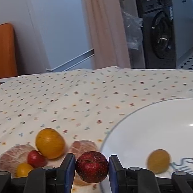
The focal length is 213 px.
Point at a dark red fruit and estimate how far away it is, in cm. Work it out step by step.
Location: (92, 166)
Endpoints: (92, 150), (92, 183)
Apparent size = 183 - 150 = 33 px
Actual size: about 2.1 cm
Depth = focal length * actual size / apparent size = 213 * 2.1 / 33 = 13.6 cm
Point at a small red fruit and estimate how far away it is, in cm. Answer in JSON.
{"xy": [35, 159], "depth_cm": 26.4}
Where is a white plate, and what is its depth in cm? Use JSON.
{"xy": [186, 113], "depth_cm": 26.6}
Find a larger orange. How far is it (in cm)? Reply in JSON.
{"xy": [50, 143], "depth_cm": 26.9}
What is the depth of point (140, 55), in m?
1.584
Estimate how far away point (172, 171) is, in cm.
22.0
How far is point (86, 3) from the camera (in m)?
1.093
